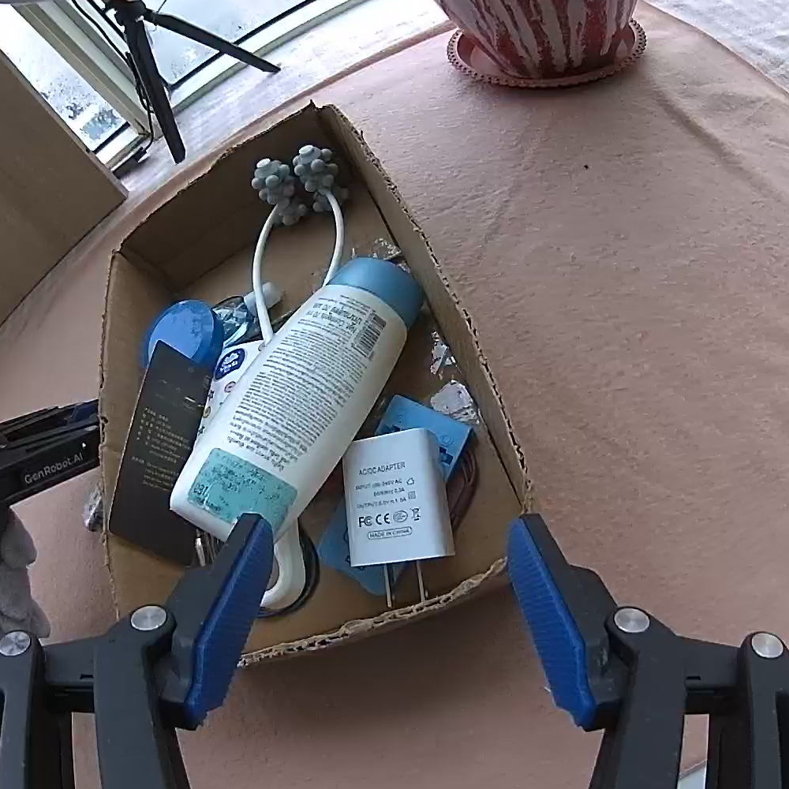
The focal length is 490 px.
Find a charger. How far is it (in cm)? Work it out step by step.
Location: (392, 475)
Edge pixels: (347, 523), (449, 510)
Span in pixels = √((449 - 347)² + (523 - 510)²) = 103 px
True span ≈ 3.7 cm
Distance from the camera = focal length · true span / span in pixels = 490 · 3.7 / 103 = 17.6 cm
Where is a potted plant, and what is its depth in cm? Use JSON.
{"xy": [559, 15], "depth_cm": 20.3}
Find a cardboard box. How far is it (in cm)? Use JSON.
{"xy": [195, 247], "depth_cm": 29.7}
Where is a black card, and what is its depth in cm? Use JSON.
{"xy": [164, 421], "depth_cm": 21.2}
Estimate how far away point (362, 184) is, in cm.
28.4
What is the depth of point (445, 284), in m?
0.162
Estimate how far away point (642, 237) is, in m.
0.208
